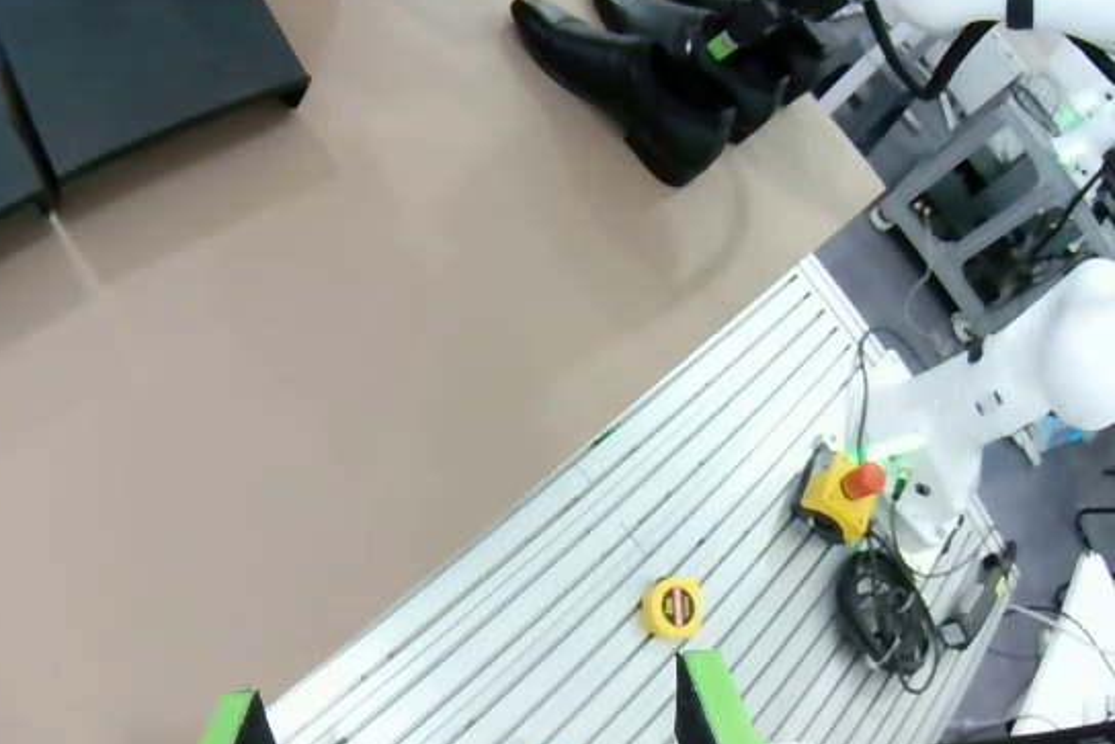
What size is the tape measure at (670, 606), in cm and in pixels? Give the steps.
Physical span ~ 5.8 cm
Edges: (670, 579), (670, 638)
Span in the image = 638 - 579 = 59 px
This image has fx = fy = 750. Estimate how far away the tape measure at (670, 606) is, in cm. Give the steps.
Distance = focal length * physical span / span in the image = 750 * 5.8 / 59 = 73.7 cm
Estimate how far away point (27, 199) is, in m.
0.429
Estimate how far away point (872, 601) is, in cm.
77.9
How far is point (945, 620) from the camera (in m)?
0.832
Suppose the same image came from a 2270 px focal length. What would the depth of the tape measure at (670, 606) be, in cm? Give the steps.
Distance = focal length * physical span / span in the image = 2270 * 5.8 / 59 = 223.2 cm
